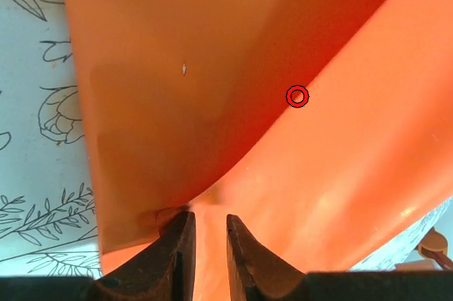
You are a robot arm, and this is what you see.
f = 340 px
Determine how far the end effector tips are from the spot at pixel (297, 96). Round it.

Approximately 6 centimetres.

